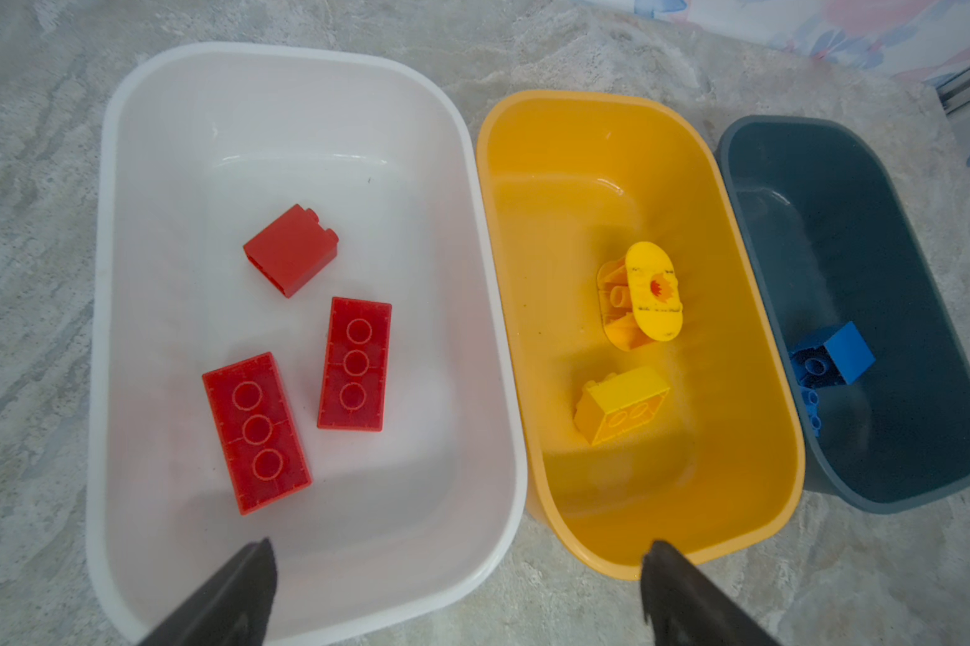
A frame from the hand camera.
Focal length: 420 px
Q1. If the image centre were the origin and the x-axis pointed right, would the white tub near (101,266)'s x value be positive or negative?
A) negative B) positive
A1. A

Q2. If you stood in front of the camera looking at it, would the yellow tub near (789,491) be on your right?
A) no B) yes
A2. A

